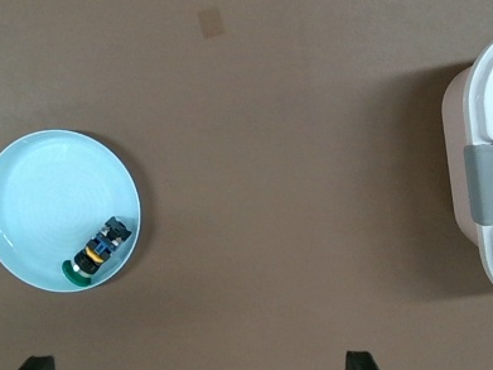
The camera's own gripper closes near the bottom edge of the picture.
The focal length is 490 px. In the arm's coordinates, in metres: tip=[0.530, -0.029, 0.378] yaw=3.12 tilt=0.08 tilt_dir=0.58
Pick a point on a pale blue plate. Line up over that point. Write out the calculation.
Pale blue plate: pixel (56, 185)
Going straight down, the gripper lands at: (249, 186)
Gap right in the picture ≈ -0.220 m
Gap up in the picture ≈ 0.005 m
Picture right, in the arm's axes = (cos(yaw), sin(yaw)) = (cos(3.12), sin(3.12)) = (-1.000, 0.022)
Picture up, in the arm's axes = (-sin(yaw), cos(yaw)) = (-0.022, -1.000)
Move = gap right × picture right + gap up × picture up = -0.220 × (-1.000, 0.022) + 0.005 × (-0.022, -1.000) = (0.220, -0.010) m
New position = tip + move = (0.530, -0.029) + (0.220, -0.010) = (0.750, -0.039) m
Length of the move = √(0.220² + (-0.010)²) = 0.220 m
Lined up already (within 0.02 m)? 0.220 ≥ 0.02, so no
